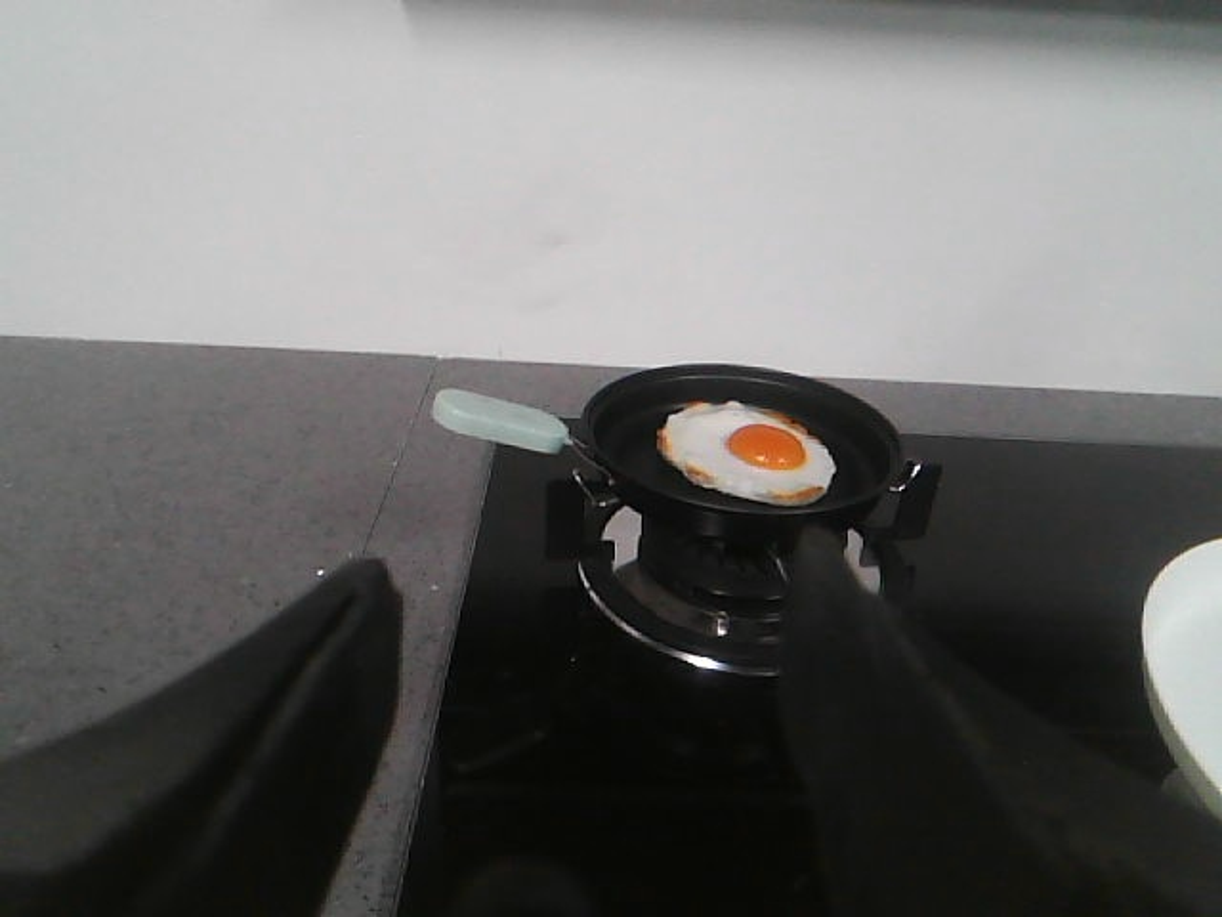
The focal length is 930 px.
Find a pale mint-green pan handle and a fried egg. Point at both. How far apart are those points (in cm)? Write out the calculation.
Pale mint-green pan handle: at (464, 411), depth ≈ 42.1 cm
Fried egg: at (739, 449), depth ≈ 48.0 cm
Offset across the image ≈ 13.3 cm
Depth offset = 48.0 − 42.1 = 5.9 cm
Straight-line distance = √(offset across the image² + depth offset²) = √(13.3² + 5.9²) = 14.5 cm
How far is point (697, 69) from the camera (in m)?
0.648
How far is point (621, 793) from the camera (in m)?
0.380
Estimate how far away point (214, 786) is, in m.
0.071
